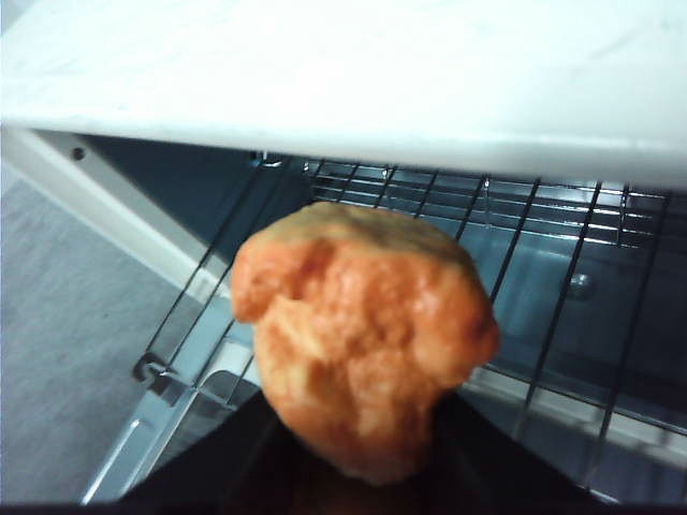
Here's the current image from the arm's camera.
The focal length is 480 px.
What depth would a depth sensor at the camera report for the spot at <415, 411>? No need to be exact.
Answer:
Approximately 8 centimetres
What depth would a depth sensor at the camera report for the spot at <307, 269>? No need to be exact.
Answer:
Approximately 8 centimetres
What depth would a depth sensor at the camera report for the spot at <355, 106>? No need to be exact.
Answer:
Approximately 7 centimetres
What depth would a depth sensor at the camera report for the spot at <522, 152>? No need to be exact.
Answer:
Approximately 6 centimetres
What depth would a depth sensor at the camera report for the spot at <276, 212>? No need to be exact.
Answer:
Approximately 30 centimetres
